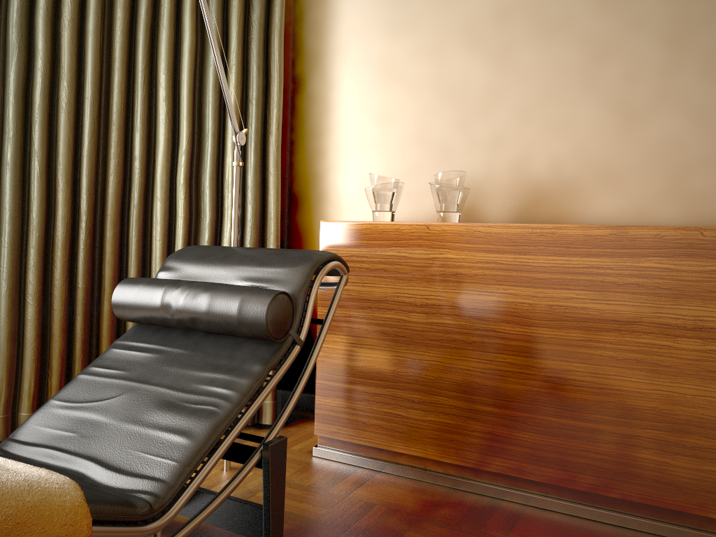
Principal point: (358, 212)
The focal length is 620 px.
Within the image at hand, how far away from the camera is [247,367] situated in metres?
1.54

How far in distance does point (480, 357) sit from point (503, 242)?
0.39 m

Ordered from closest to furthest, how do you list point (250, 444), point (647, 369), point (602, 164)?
point (647, 369) → point (602, 164) → point (250, 444)

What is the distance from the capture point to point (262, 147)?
9.18ft

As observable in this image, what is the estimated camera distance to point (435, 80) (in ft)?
8.64

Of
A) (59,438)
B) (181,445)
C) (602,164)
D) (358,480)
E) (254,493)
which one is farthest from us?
(602,164)

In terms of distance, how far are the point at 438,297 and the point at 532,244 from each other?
1.22ft

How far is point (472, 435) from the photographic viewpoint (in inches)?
80.7

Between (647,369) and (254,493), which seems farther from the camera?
(254,493)

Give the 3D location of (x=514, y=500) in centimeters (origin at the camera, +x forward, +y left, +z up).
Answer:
(199, -51, -93)

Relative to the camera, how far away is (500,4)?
2515 millimetres

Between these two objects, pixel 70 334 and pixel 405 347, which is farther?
pixel 70 334

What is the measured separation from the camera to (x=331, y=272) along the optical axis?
1.92 m

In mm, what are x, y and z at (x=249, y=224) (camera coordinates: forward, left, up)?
(2683, 472, -49)

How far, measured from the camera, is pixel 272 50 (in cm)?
277

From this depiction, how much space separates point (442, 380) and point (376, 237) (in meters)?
0.55

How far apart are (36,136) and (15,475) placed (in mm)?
1767

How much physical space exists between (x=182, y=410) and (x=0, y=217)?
1451 mm

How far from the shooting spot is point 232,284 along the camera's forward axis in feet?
5.83

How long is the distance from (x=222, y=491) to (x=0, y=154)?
1776 mm

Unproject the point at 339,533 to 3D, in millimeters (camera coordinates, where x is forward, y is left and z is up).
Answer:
(1755, 53, -910)

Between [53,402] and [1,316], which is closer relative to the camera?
[53,402]

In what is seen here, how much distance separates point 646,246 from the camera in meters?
1.83
